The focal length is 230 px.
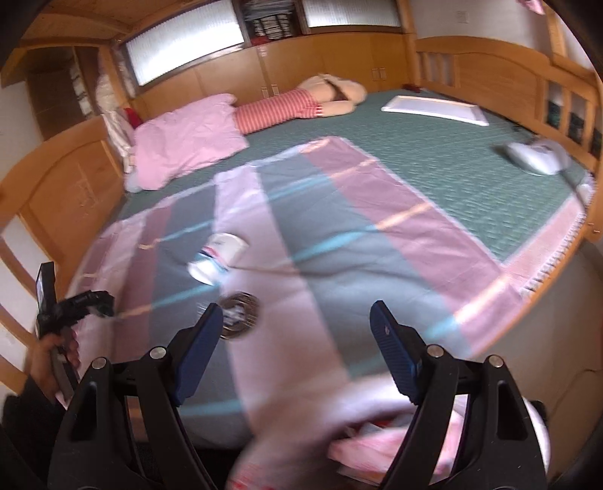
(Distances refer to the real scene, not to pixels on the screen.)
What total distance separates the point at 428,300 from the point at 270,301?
0.719 ft

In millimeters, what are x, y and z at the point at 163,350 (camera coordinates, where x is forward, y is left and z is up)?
(68, 50, -39)

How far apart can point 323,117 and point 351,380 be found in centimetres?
102.6

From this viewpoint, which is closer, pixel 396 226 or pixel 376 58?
pixel 396 226

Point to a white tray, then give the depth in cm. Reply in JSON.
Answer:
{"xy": [433, 109], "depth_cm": 82.7}

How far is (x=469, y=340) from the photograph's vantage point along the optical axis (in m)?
0.212

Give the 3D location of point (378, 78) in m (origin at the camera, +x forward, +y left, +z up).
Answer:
(1.230, -0.546, 1.139)

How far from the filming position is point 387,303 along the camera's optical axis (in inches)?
10.95

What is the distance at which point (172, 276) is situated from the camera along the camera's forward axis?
1.322ft

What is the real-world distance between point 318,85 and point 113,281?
1155mm

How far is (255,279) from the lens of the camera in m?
0.357

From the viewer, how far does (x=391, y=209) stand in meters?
0.402

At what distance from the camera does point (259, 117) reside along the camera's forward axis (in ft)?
3.087

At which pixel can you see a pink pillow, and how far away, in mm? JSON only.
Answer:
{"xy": [189, 140], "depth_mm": 798}

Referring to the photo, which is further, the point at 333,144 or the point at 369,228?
the point at 333,144

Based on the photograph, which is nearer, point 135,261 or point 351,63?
point 135,261

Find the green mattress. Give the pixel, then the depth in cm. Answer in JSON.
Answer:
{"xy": [433, 162], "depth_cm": 49.5}

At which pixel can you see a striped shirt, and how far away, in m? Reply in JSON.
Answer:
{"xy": [298, 104], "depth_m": 0.949}

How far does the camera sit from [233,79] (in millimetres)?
1073

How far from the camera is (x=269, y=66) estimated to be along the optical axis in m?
1.069

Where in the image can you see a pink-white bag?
(358, 445)

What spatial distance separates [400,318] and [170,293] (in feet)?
1.249

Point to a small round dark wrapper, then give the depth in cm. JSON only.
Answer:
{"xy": [241, 313], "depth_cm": 31.7}
